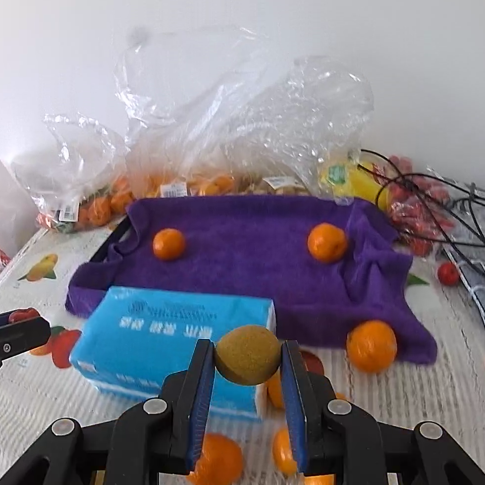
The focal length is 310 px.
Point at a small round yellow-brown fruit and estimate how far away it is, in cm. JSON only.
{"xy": [247, 353], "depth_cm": 11.0}
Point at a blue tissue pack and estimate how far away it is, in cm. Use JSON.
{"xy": [140, 336], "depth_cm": 21.6}
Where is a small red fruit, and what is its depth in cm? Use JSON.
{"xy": [446, 273], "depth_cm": 29.2}
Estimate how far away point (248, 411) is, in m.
0.20
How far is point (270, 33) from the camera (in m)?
0.36
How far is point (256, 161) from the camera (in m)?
0.41
